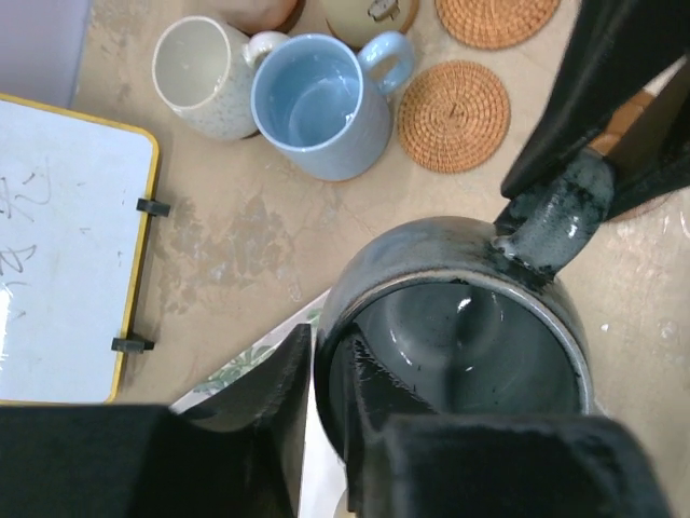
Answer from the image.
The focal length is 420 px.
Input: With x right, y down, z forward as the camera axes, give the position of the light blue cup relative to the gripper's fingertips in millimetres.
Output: (-21, -172, 251)
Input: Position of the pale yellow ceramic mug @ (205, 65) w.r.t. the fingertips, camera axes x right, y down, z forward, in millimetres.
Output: (-125, -206, 235)
